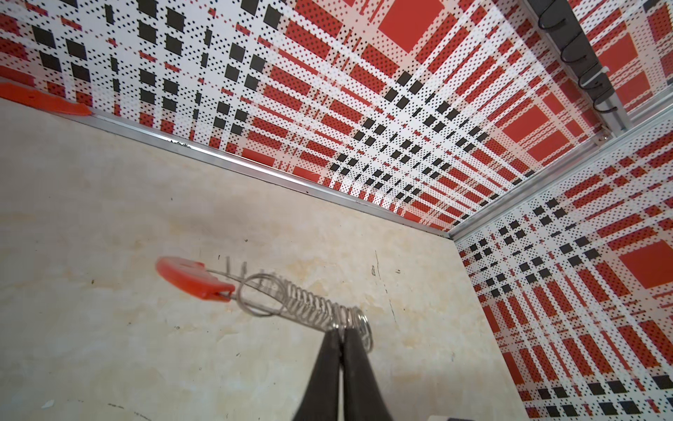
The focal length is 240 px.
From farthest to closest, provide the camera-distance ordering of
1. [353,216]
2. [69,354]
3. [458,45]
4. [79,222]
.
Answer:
1. [353,216]
2. [458,45]
3. [79,222]
4. [69,354]

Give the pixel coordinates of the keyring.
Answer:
[287, 299]

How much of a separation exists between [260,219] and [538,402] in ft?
2.48

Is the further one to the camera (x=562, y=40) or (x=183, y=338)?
(x=562, y=40)

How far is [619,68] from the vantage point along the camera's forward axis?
43.3cm

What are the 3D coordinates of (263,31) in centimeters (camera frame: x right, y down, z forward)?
(-11.4, -23.9, 34.3)

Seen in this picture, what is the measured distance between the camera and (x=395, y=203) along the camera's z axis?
2.283ft

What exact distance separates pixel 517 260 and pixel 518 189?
188 millimetres

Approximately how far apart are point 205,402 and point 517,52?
64.3 centimetres

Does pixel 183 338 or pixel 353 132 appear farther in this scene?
pixel 353 132

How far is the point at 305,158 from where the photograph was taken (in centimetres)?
54.3

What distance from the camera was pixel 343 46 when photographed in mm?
369

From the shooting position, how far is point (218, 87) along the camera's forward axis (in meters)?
0.40

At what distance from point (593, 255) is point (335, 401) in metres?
0.75

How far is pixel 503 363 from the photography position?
57.6 cm

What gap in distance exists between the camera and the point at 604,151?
556mm

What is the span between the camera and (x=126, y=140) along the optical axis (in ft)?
1.21

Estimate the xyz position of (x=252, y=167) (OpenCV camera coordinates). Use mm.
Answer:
(-183, -78, 488)
